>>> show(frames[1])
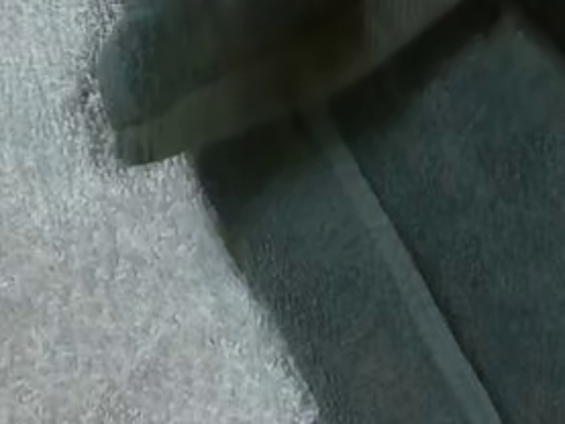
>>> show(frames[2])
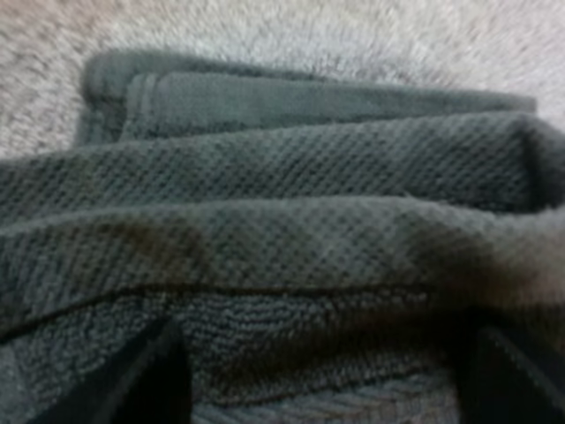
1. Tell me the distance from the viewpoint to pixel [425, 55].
0.147 metres.
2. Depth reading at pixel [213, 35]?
0.143 metres.
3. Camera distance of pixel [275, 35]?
0.145 metres.
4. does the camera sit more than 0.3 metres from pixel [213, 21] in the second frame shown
No.
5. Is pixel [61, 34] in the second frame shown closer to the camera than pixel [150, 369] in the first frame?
Yes.
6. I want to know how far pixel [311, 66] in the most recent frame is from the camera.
0.145 metres.
